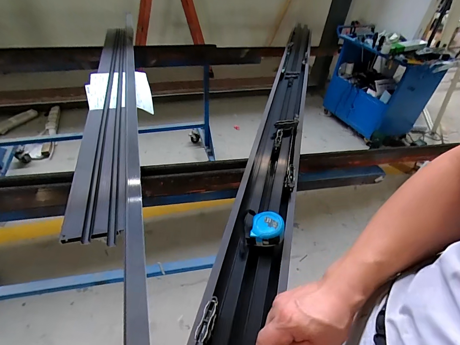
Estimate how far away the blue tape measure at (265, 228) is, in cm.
53.3
